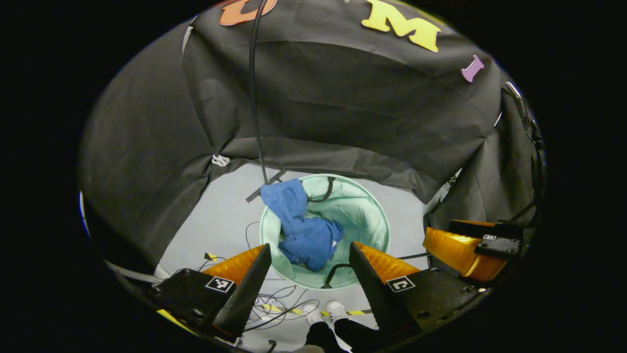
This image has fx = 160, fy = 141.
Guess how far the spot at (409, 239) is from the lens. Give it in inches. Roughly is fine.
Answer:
Maybe 32 inches.
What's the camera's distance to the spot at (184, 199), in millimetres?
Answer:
733 millimetres from the camera.
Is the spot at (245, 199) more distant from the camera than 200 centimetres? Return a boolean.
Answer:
False
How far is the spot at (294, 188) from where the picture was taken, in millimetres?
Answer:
The camera is 413 millimetres from the spot at (294, 188).
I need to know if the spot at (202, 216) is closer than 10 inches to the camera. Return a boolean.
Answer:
False
